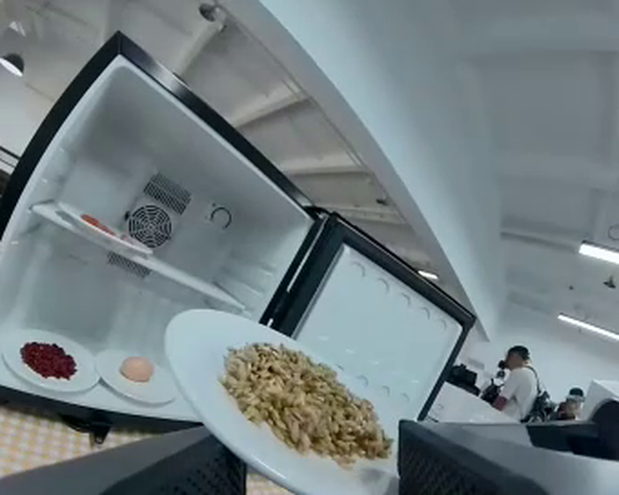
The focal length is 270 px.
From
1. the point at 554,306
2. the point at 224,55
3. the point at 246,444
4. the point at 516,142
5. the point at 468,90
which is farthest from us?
the point at 554,306

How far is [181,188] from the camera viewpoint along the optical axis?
0.531 metres

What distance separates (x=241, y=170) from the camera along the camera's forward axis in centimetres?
41.5

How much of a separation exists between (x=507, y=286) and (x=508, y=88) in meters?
3.832

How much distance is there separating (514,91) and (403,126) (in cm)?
152.8

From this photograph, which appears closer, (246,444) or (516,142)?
(246,444)

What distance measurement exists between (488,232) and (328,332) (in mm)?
3729

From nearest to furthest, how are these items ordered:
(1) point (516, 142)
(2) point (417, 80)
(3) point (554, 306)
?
(2) point (417, 80) → (1) point (516, 142) → (3) point (554, 306)

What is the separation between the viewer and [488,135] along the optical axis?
8.990ft

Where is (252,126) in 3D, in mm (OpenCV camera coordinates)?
(-1051, -2242, 4923)

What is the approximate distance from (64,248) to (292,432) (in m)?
0.542

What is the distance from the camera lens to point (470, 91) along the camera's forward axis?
235.2 cm

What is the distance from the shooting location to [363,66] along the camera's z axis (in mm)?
1559

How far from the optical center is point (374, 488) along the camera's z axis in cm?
7.1

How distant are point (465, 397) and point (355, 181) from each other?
12.045ft

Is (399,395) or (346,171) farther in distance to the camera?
(346,171)

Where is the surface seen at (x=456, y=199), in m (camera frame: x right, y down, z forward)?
(1.449, -0.511, 2.556)

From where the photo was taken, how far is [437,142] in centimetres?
218.0

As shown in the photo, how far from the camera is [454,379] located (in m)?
2.527

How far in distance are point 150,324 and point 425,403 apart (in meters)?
0.622

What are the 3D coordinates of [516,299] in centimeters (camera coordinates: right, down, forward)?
(424.5, 96.0, 476.1)

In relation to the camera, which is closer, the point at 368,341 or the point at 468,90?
the point at 368,341

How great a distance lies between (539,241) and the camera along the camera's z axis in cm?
336.4
